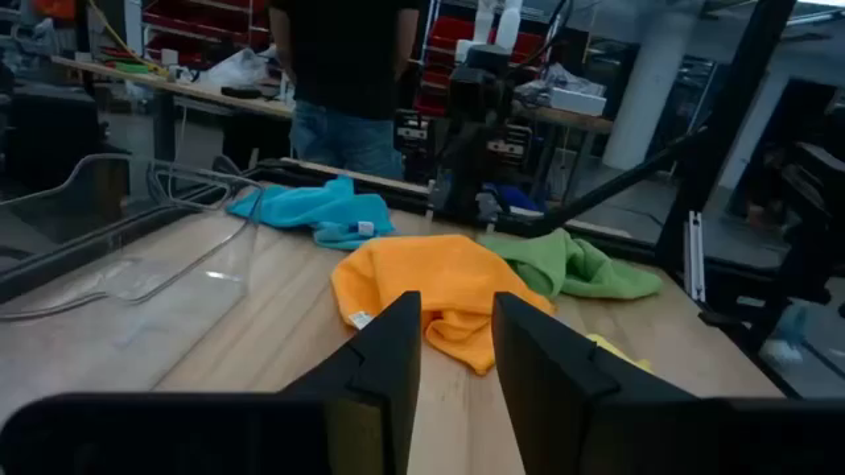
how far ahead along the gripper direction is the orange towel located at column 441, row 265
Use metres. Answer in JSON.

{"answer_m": 0.31}

